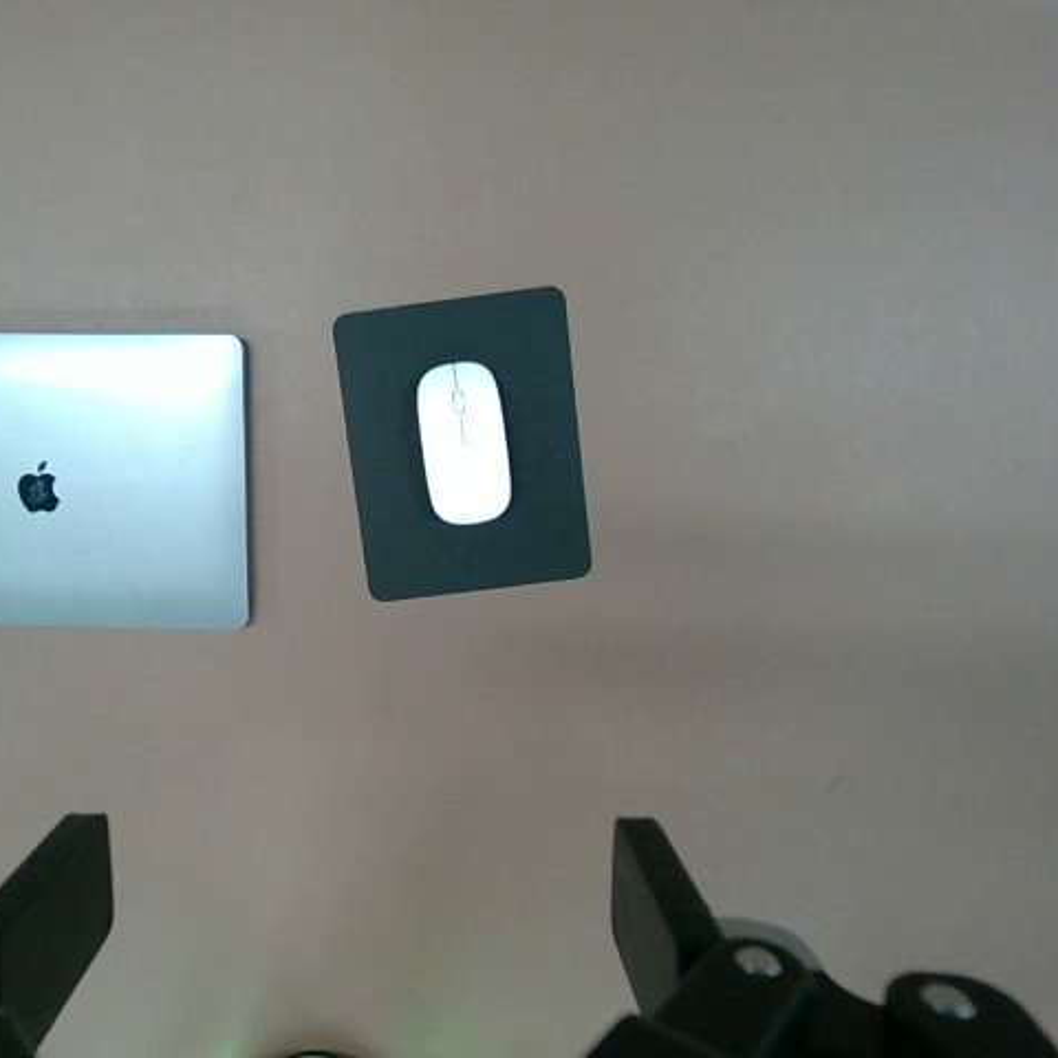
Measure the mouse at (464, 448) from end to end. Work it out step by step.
Real span ≈ 11.3 cm
Edges: (453, 362), (474, 523)
Span in the image = √((474 - 453)² + (523 - 362)²) = 162 px
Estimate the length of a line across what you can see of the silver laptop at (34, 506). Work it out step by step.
Real span ≈ 21.0 cm
Edges: (34, 336), (34, 624)
Span in the image = 624 - 336 = 288 px
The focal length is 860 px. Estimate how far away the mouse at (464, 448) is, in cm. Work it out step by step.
Depth = focal length · real span / span in the image = 860 · 11.3 / 162 = 60.0 cm
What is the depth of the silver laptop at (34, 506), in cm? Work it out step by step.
Depth = focal length · real span / span in the image = 860 · 21.0 / 288 = 62.7 cm
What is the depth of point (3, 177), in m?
0.588
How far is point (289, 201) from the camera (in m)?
0.589
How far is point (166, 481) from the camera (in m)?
0.612
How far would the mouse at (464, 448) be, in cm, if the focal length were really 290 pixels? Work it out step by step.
Depth = focal length · real span / span in the image = 290 · 11.3 / 162 = 20.2 cm
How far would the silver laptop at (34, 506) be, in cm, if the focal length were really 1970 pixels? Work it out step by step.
Depth = focal length · real span / span in the image = 1970 · 21.0 / 288 = 143.6 cm
